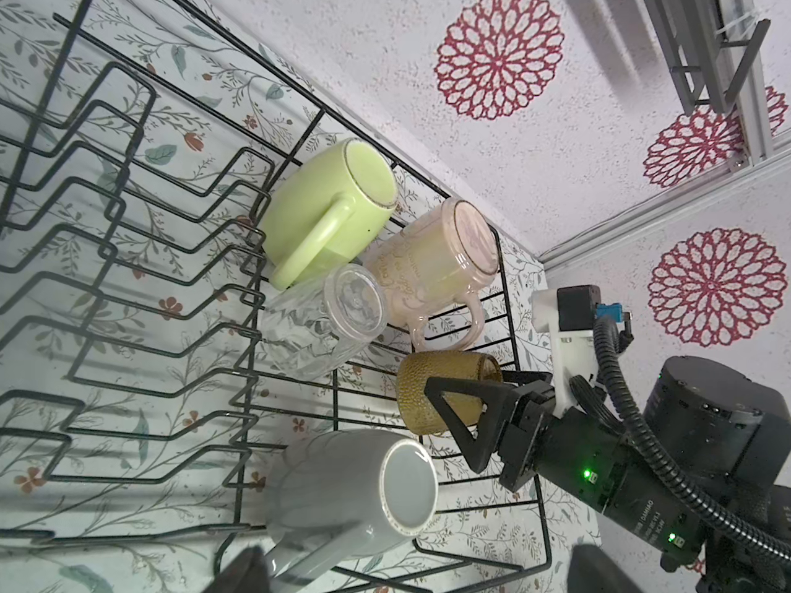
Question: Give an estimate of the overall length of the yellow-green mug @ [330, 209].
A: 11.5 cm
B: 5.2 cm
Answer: A

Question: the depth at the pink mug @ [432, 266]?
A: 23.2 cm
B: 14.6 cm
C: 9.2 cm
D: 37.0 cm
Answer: D

